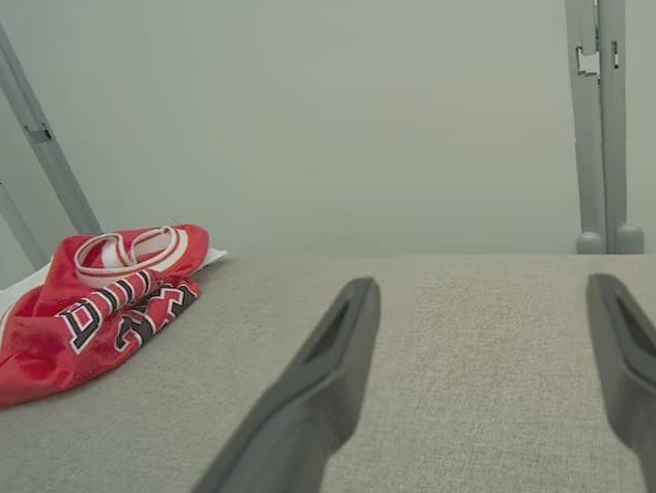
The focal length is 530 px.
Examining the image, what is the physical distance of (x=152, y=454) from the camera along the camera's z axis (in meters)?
0.34

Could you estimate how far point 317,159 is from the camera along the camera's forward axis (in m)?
0.84

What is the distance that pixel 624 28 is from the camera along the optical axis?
0.56 m

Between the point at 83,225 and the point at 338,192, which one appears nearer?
the point at 338,192

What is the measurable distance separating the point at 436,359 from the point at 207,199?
0.72 m

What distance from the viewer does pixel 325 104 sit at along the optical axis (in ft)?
2.60

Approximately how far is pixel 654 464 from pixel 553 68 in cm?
65.0

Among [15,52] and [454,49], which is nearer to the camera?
[454,49]

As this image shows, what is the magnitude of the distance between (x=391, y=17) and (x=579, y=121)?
0.924 feet

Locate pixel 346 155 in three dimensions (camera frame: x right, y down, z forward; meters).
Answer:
(0.028, -0.137, 0.813)

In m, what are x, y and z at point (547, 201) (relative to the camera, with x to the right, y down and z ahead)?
(0.304, -0.064, 0.693)

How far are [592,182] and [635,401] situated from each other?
2.201ft

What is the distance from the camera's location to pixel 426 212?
2.596ft

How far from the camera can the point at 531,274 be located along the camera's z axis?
0.40m

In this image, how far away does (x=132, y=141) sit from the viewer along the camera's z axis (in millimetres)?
994

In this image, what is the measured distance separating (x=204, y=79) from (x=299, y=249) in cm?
30.2

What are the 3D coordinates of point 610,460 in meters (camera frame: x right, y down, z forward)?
(0.132, 0.103, 0.225)

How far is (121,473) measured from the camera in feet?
1.10

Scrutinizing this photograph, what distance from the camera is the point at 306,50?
765 millimetres

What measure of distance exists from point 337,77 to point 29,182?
2.049ft

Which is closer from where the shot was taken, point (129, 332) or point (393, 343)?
point (393, 343)

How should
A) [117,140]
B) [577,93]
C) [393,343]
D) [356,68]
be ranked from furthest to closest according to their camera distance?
[117,140] > [356,68] > [577,93] > [393,343]

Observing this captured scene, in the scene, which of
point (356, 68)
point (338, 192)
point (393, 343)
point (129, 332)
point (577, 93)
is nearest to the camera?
point (393, 343)
